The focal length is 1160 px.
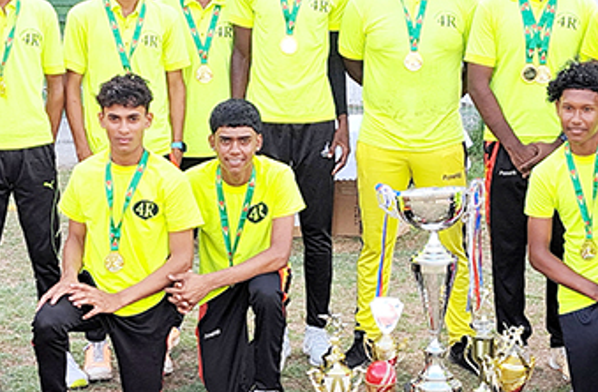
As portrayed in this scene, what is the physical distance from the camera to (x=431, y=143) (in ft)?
16.5

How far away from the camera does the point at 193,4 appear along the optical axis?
548 centimetres

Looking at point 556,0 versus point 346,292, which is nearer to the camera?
point 556,0

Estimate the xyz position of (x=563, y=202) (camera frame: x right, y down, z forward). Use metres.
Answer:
(1.07, 0.02, 4.66)

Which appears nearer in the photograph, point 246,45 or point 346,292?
point 246,45

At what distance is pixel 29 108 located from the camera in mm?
4952

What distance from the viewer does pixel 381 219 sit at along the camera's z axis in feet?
16.8

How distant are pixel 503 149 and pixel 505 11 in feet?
2.01

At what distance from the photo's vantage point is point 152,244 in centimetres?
467

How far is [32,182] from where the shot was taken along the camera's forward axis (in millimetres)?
4987

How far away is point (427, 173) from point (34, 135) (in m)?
1.70

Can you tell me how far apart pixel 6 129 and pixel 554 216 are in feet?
7.71

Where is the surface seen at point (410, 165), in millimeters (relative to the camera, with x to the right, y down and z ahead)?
(490, -137, 5090)

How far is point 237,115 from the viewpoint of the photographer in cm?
458

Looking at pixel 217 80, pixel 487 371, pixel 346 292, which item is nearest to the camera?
pixel 487 371

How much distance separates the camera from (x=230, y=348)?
4.85 meters

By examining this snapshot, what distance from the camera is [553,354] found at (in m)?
5.40

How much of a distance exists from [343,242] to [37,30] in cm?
327

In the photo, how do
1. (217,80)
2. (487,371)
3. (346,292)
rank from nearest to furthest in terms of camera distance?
(487,371)
(217,80)
(346,292)

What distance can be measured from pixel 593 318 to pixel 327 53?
5.53ft

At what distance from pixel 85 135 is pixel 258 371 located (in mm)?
1359

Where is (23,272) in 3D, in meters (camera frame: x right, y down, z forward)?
(-1.65, 0.46, 7.08)
